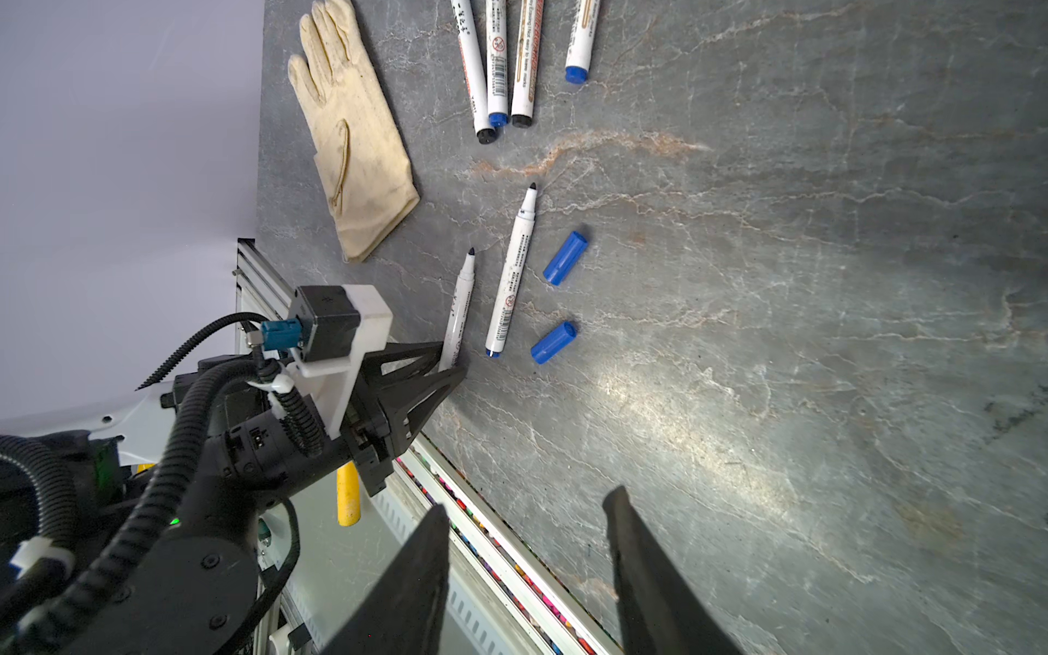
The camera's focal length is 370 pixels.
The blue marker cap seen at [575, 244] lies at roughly 23.2 centimetres from the camera.
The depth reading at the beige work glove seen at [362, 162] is 36.8 centimetres.
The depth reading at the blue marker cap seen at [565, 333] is 24.3 centimetres.
